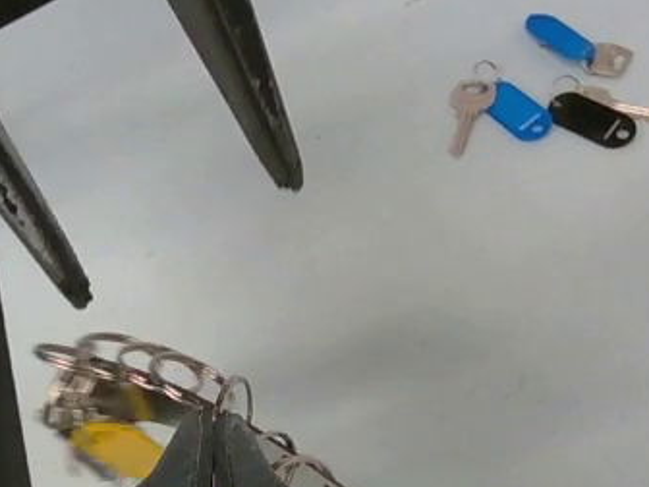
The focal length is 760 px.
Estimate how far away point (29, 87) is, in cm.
53.1
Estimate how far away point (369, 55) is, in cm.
47.1
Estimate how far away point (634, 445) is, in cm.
34.0
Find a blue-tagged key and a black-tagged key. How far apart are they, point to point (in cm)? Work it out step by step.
Blue-tagged key: pixel (605, 58), depth ≈ 42.7 cm
Black-tagged key: pixel (580, 114), depth ≈ 41.4 cm
Gap in the image plane ≈ 4.2 cm
Depth gap = 42.7 - 41.4 = 1.3 cm
Total distance = sqrt(gap in the image plane^2 + depth gap^2) = sqrt(4.2^2 + 1.3^2) = 4.4 cm
